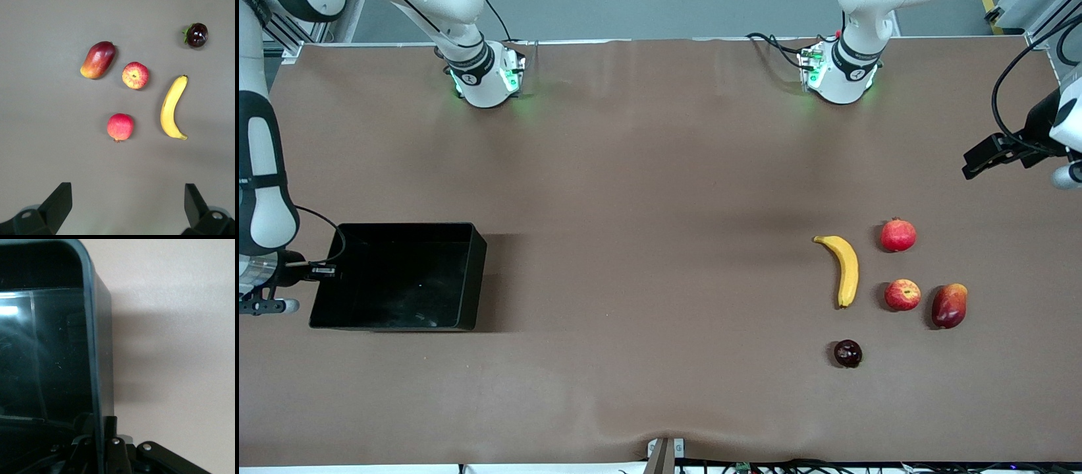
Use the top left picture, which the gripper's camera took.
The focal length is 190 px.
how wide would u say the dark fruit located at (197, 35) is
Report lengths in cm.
roughly 5.5 centimetres
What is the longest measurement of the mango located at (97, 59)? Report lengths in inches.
About 4.4 inches.
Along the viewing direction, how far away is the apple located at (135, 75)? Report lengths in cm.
Looks like 51.6 centimetres.
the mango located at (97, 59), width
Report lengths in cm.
It measures about 6.7 centimetres.
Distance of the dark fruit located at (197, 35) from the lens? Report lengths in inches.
Estimated at 19.7 inches.
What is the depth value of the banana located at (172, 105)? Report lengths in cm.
It's 55.2 centimetres away.
